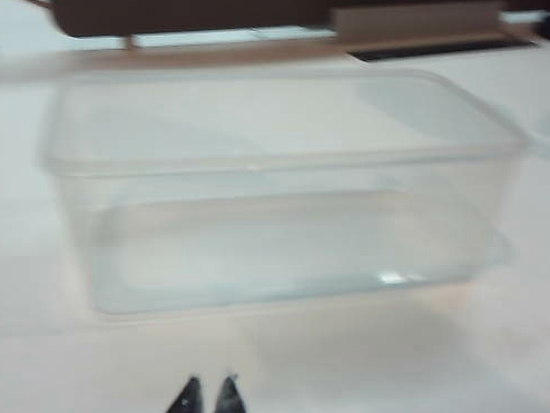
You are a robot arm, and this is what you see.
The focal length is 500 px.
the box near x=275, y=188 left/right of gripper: Right
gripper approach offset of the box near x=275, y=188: 32.0 centimeters
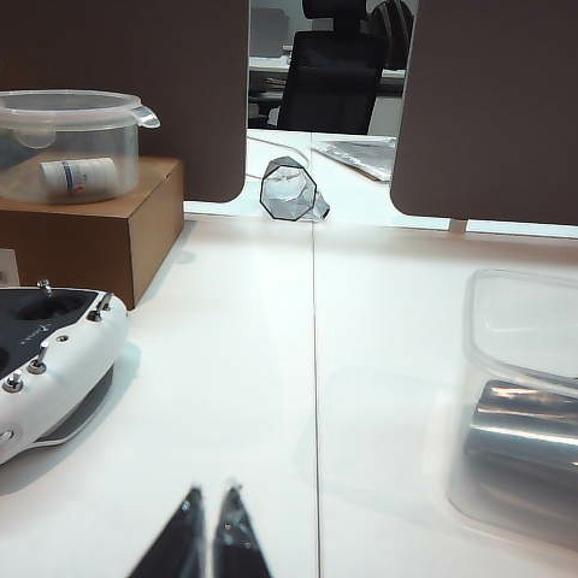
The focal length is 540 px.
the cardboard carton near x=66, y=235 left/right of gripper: Left
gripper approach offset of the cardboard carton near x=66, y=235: 37.1 centimeters
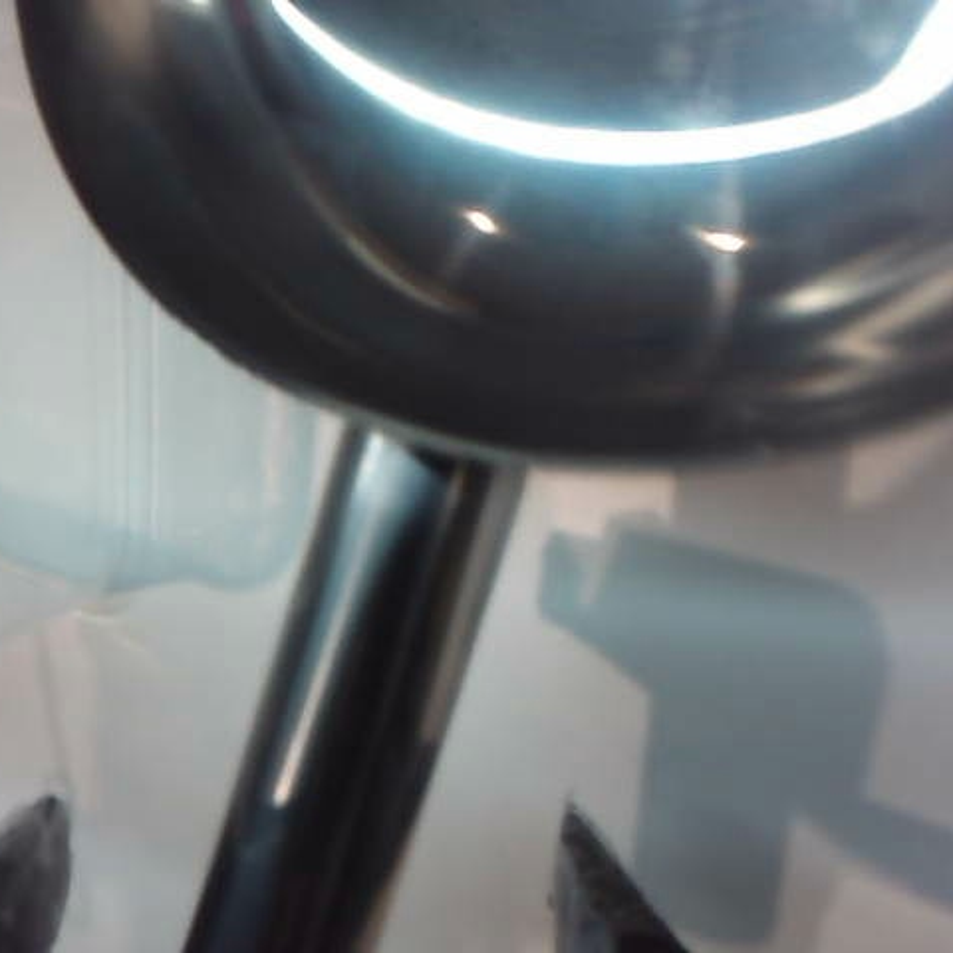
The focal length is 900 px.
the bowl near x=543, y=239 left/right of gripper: Right
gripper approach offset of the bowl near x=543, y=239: 5.7 centimeters
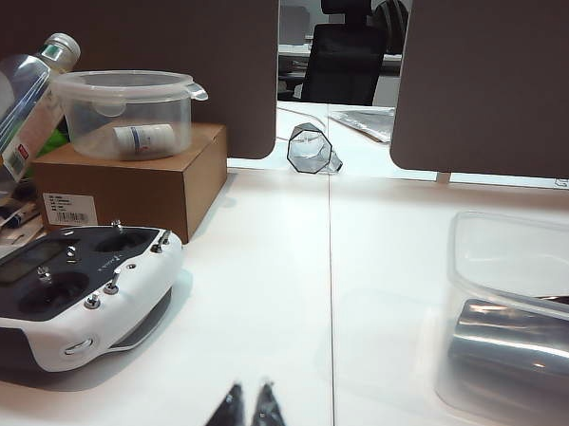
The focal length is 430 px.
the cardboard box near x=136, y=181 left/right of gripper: Left
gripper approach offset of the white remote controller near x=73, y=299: 17.5 centimeters
